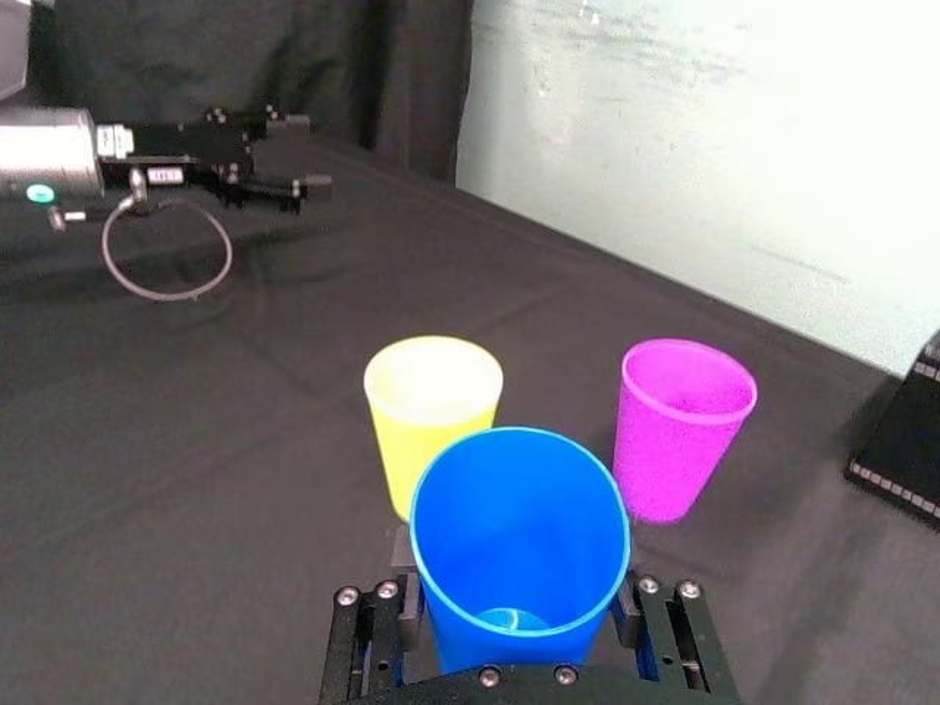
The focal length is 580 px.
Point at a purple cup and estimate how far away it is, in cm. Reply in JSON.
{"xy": [686, 392], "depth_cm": 31.4}
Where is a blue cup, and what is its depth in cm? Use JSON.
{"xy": [520, 529], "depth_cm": 19.1}
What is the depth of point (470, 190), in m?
1.101
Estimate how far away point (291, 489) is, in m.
0.316
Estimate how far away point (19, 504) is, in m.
0.297
